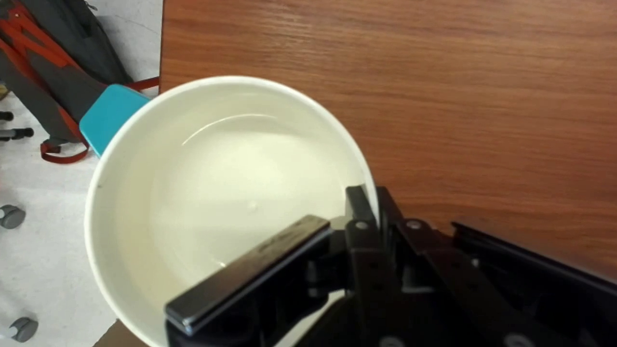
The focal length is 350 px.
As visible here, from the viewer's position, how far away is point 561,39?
0.217 metres

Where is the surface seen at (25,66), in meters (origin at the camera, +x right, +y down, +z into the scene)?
(-0.653, -0.249, 0.811)

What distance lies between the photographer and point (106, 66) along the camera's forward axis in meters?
0.836

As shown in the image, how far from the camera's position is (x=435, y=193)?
23.6 centimetres

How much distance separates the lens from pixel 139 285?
169mm

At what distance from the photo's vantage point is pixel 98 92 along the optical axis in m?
0.852

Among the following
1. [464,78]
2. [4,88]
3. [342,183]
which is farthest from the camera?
[4,88]

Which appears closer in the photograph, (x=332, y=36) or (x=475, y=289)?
(x=475, y=289)

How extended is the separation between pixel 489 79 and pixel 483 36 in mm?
27

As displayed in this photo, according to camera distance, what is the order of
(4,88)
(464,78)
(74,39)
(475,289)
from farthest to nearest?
(4,88), (74,39), (464,78), (475,289)

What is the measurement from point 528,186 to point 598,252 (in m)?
0.061

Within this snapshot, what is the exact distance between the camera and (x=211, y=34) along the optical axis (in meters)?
0.245

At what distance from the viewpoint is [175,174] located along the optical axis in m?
0.185

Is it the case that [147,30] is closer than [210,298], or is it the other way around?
[210,298]

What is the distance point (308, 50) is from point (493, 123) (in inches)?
5.11

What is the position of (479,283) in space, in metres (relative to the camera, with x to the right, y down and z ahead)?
(0.042, 0.027, 0.087)

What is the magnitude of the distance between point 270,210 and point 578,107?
20.0 cm

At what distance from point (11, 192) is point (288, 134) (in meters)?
1.201

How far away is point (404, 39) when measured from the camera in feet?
0.751

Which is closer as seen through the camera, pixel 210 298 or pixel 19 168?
pixel 210 298

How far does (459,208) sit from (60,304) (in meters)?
1.222

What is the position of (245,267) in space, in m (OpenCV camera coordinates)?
(-0.018, 0.026, 0.099)

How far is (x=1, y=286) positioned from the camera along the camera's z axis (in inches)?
41.70
